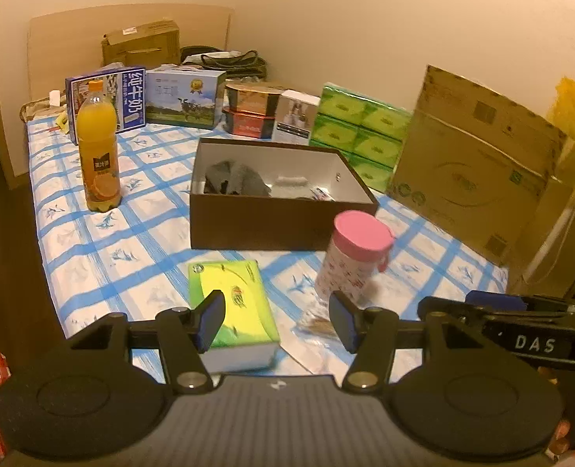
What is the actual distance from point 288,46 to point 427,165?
122.6cm

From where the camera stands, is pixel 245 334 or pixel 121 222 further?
pixel 121 222

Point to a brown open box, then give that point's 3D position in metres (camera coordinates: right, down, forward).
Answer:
(282, 224), at (-0.009, -0.016, 0.507)

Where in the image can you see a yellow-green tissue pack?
(231, 310)

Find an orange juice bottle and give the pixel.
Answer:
[98, 150]

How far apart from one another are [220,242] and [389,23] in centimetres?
124.6

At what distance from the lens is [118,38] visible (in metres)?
1.065

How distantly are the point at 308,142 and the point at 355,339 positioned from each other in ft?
2.784

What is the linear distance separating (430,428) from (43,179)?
0.886m

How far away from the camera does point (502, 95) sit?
47.9 centimetres

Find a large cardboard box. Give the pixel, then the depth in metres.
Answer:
[469,165], 0.608 metres

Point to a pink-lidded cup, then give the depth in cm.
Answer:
(354, 259), 41.2 cm

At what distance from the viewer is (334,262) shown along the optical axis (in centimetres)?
43.8

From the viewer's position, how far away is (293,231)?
1.719ft

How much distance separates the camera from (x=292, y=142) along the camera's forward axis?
2.951 feet

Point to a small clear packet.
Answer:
(317, 326)

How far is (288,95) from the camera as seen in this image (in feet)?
2.727

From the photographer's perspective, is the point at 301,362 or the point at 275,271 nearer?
the point at 301,362

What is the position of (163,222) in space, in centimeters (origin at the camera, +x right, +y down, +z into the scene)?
(-24.8, -2.1, 54.7)

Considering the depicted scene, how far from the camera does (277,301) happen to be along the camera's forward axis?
0.462 m

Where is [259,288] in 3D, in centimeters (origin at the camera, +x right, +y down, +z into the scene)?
(-3.6, 7.1, 36.9)

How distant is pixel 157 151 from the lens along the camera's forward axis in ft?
2.581
